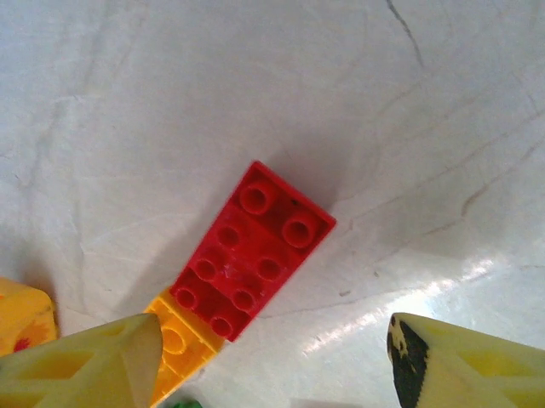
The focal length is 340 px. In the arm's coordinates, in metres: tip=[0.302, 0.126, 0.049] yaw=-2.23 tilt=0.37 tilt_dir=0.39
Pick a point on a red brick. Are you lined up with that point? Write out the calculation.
Red brick: pixel (251, 251)
Spot straight below the gripper: (305, 270)
Gap right in the image ≈ -0.012 m
Gap up in the image ≈ 0.016 m
Image right, in the arm's axes = (cos(yaw), sin(yaw)) = (cos(-2.23), sin(-2.23)) = (-0.612, -0.790)
Image up, in the arm's axes = (-sin(yaw), cos(yaw)) = (0.790, -0.612)
Move = gap right · image right + gap up · image up = -0.012 · (-0.612, -0.790) + 0.016 · (0.790, -0.612) = (0.020, 0.000) m
Goal = tip + move = (0.302, 0.126) + (0.020, 0.000) = (0.322, 0.126) m
Length of the move = √(0.020² + 0.000²) = 0.02000 m
Lined up (within 0.02 m)? 0.02000 ≥ 0.02, so no
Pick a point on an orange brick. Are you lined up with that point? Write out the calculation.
Orange brick: pixel (180, 348)
Spot straight below the gripper: (305, 270)
Gap right in the image ≈ -0.045 m
Gap up in the image ≈ -0.031 m
Image right, in the arm's axes = (cos(yaw), sin(yaw)) = (cos(-2.23), sin(-2.23)) = (-0.612, -0.790)
Image up, in the arm's axes = (-sin(yaw), cos(yaw)) = (0.790, -0.612)
Move = gap right · image right + gap up · image up = -0.045 · (-0.612, -0.790) + (-0.031) · (0.790, -0.612) = (0.003, 0.055) m
Goal = tip + move = (0.302, 0.126) + (0.003, 0.055) = (0.305, 0.181) m
Length of the move = √(0.003² + 0.055²) = 0.055 m
Lined up (within 0.02 m)? 0.055 ≥ 0.02, so no
